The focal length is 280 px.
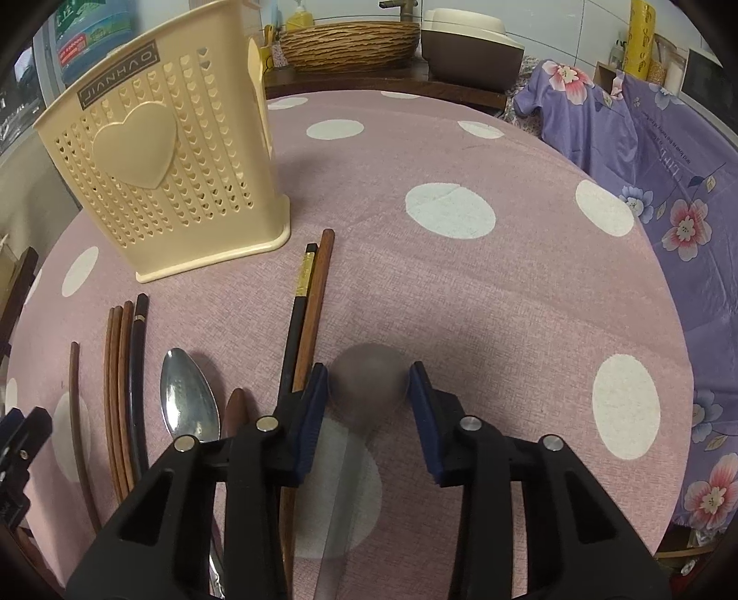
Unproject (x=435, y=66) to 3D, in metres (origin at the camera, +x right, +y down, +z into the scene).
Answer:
(0.147, -0.509, 0.453)

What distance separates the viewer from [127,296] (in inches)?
6.44

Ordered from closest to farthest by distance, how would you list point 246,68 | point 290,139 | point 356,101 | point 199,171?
point 246,68
point 199,171
point 290,139
point 356,101

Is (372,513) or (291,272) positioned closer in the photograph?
(372,513)

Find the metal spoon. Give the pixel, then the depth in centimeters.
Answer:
(189, 402), 10.7 centimeters

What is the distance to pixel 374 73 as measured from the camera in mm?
522

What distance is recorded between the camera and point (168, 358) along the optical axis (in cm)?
11.5

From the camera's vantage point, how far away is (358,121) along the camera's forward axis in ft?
1.02

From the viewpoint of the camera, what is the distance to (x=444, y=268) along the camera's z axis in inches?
6.57

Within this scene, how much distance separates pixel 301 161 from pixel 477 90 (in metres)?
0.49

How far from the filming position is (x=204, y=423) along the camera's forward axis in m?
0.11

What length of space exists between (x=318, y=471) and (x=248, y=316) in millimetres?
92

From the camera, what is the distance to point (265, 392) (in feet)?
0.41

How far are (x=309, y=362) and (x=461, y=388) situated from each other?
2.92 inches

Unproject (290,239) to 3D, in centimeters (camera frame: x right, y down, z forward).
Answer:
(-5.3, -4.0, 18.5)

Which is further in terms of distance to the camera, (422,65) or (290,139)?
(422,65)

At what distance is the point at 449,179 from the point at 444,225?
6.5 centimetres

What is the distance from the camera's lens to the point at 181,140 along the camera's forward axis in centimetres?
10.3
